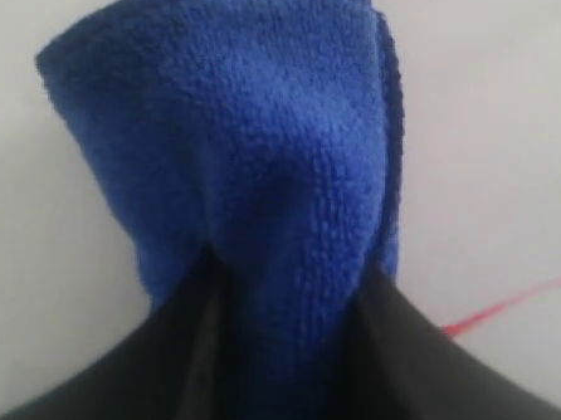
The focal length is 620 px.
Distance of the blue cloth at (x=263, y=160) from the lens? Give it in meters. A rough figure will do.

0.10 meters

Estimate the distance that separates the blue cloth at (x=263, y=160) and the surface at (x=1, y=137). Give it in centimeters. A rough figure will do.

9 centimeters

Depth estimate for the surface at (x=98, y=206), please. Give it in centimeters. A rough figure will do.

15 centimeters

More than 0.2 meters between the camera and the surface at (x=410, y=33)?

no

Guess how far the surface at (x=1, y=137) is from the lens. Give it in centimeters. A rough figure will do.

15 centimeters

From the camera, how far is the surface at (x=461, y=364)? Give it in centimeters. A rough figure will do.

8 centimeters

